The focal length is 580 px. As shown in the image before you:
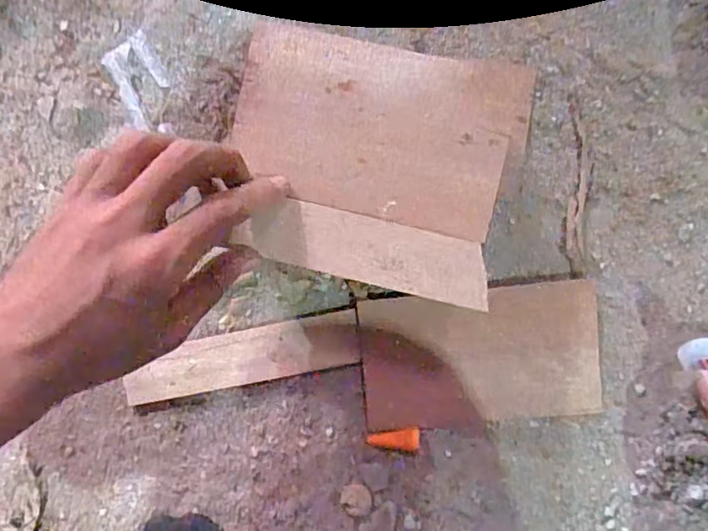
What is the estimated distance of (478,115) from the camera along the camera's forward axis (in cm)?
30.3

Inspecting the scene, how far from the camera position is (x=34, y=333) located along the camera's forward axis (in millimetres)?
235

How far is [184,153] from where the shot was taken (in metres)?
0.259

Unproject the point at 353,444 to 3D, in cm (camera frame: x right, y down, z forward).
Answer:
(0.0, 12.0, 38.7)

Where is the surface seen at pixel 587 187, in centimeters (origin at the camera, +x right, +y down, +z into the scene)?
(15.4, -5.1, 38.2)

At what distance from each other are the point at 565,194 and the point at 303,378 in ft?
0.702

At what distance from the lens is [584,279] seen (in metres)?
0.377

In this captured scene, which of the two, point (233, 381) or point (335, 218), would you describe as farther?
point (233, 381)

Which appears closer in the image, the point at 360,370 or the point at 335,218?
the point at 335,218

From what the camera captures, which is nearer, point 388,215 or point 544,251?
point 388,215

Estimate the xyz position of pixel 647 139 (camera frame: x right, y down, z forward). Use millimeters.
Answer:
(194, -83, 382)

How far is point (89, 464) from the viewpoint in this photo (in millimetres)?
399

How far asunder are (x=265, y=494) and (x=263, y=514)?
0.044 feet

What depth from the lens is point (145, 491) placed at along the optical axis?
398 millimetres

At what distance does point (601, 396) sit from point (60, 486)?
1.218 ft

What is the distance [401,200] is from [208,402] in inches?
7.77

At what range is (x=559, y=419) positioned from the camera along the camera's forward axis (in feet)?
1.249

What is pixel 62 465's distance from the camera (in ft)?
1.305

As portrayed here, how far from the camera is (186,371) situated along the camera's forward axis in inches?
15.32

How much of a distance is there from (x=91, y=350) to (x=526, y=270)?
0.268 metres

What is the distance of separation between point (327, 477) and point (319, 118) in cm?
23.5
